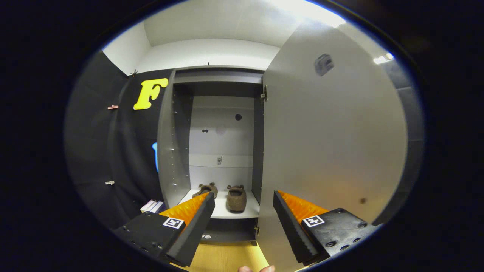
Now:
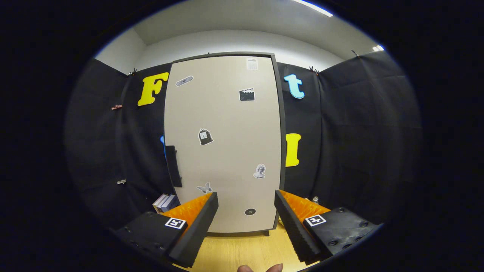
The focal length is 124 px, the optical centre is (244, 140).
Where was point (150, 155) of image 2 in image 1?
[140, 159]
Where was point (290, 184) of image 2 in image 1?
hidden
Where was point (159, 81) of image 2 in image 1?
[157, 86]
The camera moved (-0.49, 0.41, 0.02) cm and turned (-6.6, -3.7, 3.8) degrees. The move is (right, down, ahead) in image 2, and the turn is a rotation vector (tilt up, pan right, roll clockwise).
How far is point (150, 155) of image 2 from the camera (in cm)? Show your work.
Match in image 1: (140, 159)
Lens distortion: too large to triangulate
Depth ≈ 67.5 cm
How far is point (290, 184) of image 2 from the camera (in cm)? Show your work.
Match in image 1: hidden, so can't triangulate
Depth ≈ 92.9 cm
